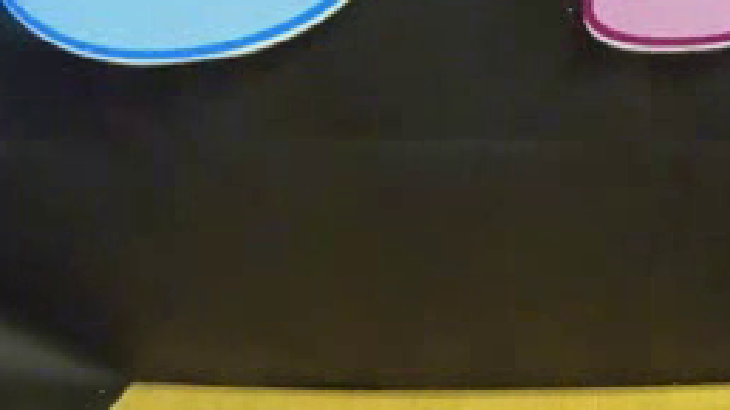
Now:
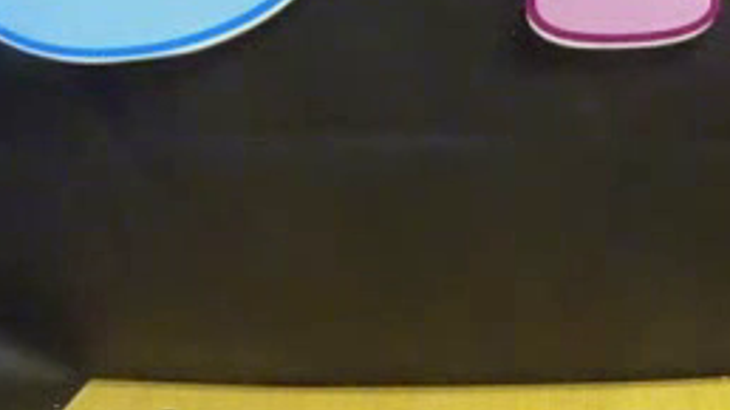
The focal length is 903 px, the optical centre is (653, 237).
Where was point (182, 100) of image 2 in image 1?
[233, 102]
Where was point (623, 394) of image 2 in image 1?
[673, 397]
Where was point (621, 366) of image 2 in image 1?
[672, 369]
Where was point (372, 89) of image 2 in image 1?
[427, 91]
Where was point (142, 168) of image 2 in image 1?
[192, 170]
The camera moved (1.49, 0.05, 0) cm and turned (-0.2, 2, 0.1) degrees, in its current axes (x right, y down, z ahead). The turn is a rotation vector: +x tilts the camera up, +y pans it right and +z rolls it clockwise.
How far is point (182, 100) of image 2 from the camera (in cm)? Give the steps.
In image 1: (233, 102)
Lens distortion: too large to triangulate
Depth by eye ≈ 51.2 cm
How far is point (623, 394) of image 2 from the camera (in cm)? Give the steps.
In image 1: (673, 397)
Lens distortion: too large to triangulate
Depth by eye ≈ 71.6 cm
